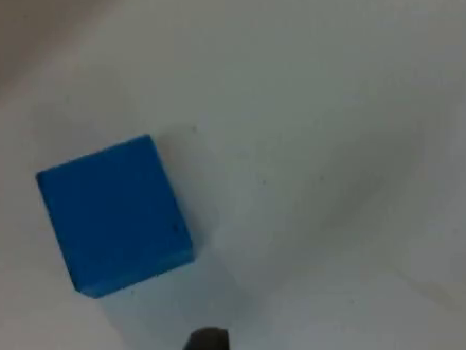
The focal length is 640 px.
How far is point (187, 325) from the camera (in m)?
0.294
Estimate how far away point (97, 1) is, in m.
0.330
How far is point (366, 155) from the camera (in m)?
0.323
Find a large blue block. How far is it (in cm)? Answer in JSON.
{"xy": [118, 223], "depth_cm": 26.1}
